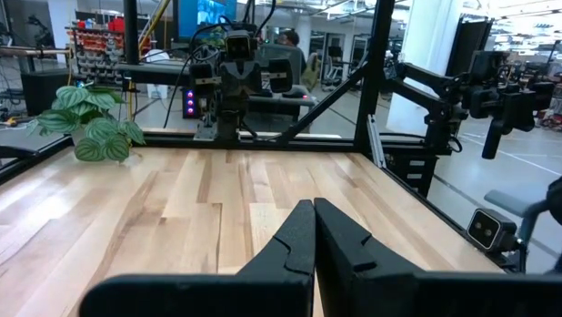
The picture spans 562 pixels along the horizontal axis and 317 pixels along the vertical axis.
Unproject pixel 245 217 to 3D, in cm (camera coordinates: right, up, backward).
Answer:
(-5.4, -8.9, -44.8)

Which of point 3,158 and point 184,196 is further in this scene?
point 3,158

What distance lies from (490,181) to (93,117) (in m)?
3.264

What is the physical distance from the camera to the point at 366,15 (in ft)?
13.114

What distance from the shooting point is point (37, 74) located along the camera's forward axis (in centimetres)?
358.7

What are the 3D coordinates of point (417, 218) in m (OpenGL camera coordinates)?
(0.226, -0.098, -0.482)

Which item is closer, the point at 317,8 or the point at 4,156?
the point at 4,156

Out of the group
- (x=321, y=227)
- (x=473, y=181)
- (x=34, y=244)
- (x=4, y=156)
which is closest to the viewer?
(x=321, y=227)

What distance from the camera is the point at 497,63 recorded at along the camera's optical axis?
0.698 m

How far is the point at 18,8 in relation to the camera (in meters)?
3.706

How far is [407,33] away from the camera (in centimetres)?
344.6

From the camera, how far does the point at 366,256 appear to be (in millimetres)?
64

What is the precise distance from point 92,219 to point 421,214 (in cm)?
51.1

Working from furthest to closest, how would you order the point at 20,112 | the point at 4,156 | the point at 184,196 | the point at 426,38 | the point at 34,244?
the point at 20,112, the point at 426,38, the point at 4,156, the point at 184,196, the point at 34,244

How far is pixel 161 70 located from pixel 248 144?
63.2 centimetres

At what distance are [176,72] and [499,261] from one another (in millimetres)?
1135

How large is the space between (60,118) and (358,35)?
13.661ft

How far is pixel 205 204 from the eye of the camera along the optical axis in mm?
475

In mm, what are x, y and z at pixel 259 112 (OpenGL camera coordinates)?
(-88, 190, -1225)

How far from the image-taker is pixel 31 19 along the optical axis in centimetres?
377.8

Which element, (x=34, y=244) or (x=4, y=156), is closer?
(x=34, y=244)

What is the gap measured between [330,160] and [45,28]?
15.612ft

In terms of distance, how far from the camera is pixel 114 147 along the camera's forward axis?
59.0 centimetres
